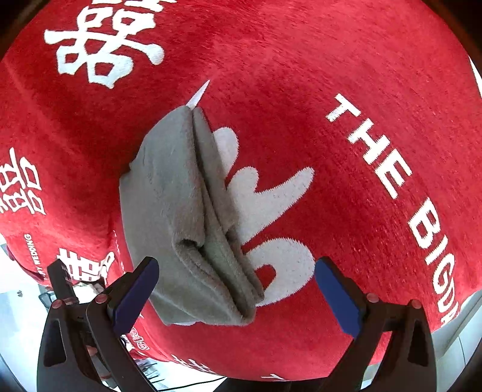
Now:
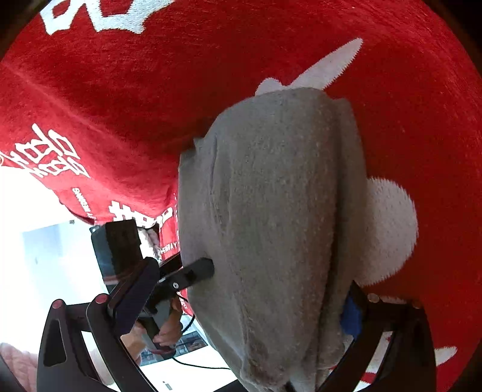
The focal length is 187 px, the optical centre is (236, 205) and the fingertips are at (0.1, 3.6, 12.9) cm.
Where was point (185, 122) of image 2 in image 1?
[125, 147]
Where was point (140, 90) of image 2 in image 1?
[103, 122]
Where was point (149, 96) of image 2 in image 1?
[108, 126]
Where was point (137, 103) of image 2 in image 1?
[100, 132]
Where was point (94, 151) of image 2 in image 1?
[60, 175]
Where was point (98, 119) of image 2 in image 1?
[74, 140]
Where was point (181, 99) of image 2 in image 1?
[125, 130]
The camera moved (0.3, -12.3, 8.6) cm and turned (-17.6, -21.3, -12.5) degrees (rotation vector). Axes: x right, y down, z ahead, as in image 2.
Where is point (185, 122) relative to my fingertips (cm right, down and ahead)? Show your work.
Same point in image 1: (125, 147)
Lens distortion: too large to triangulate
Estimated depth ~ 19.1 cm
Right of the camera ~ -5.7 cm
Down from the camera ~ -9.3 cm
Offset = (right, down, depth) - fingertips = (-5.7, -9.3, 19.1) - (0.1, 3.6, 12.9) = (-5.8, -12.9, 6.2) cm
Would closing now pinch that exact spot? no
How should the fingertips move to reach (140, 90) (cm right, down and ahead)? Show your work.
Same point in image 1: (103, 122)
Lens distortion: too large to triangulate
Estimated depth ~ 13.0 cm
Right of the camera ~ -8.7 cm
Down from the camera ~ -10.4 cm
Offset = (right, down, depth) - fingertips = (-8.7, -10.4, 13.0) - (0.1, 3.6, 12.9) = (-8.8, -14.0, 0.1) cm
Would closing now pinch that exact spot? no
